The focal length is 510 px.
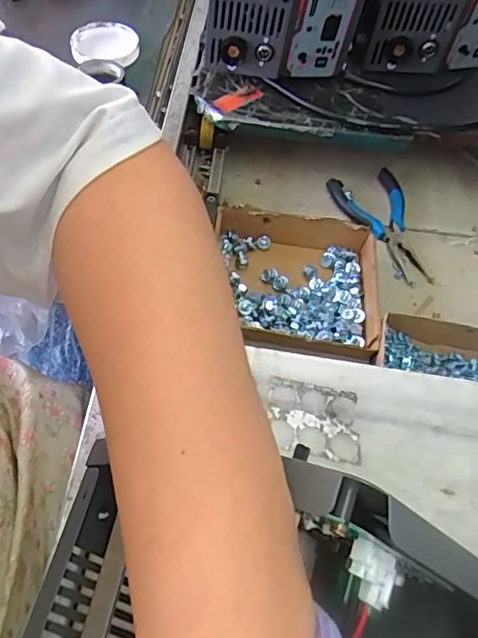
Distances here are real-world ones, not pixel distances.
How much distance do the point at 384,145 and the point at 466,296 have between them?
19.2 centimetres

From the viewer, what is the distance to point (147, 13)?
2.346ft

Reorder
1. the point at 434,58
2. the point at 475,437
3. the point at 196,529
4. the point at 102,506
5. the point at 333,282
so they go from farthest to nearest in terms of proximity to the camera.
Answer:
the point at 434,58 > the point at 333,282 > the point at 475,437 > the point at 102,506 > the point at 196,529

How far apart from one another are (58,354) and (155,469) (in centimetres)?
65.2

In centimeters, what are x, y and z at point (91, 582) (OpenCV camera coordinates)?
(-9.6, 16.8, 34.1)

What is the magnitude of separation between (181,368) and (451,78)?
2.117 ft

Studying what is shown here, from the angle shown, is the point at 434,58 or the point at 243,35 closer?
the point at 243,35

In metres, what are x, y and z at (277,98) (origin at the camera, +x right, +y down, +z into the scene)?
(0.046, -0.264, 0.597)

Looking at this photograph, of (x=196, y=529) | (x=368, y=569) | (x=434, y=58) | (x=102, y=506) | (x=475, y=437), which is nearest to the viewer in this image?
(x=196, y=529)

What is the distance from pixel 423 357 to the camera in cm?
53.6

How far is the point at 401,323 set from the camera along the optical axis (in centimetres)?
53.1

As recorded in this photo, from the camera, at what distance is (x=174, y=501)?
142 mm

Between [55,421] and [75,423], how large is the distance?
0.063ft

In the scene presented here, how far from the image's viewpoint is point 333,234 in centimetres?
58.0

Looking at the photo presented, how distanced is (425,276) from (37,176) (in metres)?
0.484

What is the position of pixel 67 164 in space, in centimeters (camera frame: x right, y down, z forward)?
(-7.7, -6.9, 21.6)

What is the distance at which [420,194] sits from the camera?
2.159 ft

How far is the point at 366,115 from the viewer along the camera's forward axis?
0.594 meters

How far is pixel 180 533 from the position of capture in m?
0.139

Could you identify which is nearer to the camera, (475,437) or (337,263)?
(475,437)

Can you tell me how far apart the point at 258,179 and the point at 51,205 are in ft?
1.477

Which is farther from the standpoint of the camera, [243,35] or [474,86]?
[474,86]

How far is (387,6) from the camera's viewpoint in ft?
1.947
